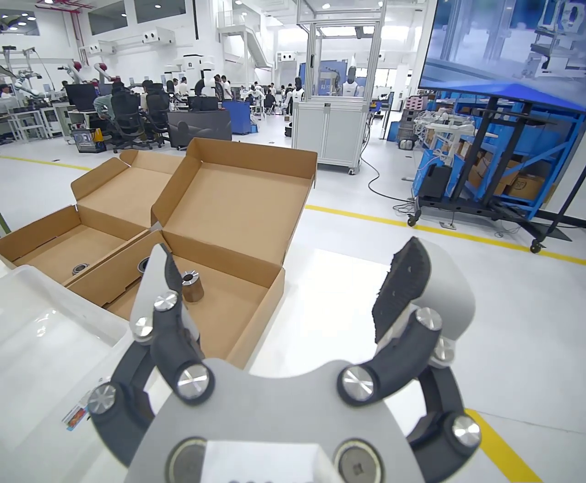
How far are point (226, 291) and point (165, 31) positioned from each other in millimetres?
6987

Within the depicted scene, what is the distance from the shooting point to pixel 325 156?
289.2 cm

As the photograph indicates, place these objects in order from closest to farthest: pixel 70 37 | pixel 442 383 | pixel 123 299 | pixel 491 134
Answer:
pixel 442 383, pixel 123 299, pixel 491 134, pixel 70 37

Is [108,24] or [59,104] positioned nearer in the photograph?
[59,104]

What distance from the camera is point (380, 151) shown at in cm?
411.4

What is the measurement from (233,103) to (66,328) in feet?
15.584

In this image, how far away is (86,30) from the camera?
16.599 feet

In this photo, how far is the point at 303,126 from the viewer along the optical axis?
2.819 m

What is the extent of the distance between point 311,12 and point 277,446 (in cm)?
378.5

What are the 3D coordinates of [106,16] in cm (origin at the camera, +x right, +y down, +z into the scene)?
(-443.3, -537.6, 486.0)

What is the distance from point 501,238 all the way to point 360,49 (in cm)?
402.2

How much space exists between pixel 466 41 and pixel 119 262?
7.140 ft

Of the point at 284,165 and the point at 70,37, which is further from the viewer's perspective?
the point at 70,37

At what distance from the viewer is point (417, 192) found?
1.846m

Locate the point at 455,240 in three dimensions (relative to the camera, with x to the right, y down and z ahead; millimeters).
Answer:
(1314, 69, 1617)

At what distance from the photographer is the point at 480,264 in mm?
1376

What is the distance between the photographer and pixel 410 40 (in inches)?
166.30

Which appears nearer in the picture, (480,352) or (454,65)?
(480,352)

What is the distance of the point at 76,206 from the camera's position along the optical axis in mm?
602

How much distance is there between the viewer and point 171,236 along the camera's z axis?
19.63 inches

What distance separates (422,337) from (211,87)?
171.46 inches

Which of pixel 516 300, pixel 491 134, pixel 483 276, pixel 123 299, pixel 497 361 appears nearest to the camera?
pixel 123 299

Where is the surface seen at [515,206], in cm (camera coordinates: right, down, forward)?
(202.5, -22.2, 176.2)
